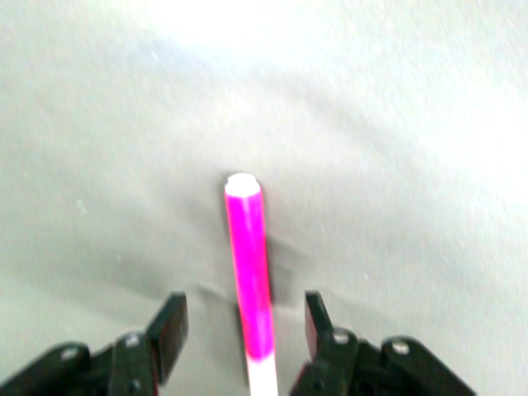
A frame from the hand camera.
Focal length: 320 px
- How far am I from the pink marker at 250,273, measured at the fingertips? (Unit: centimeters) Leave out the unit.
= 3.4
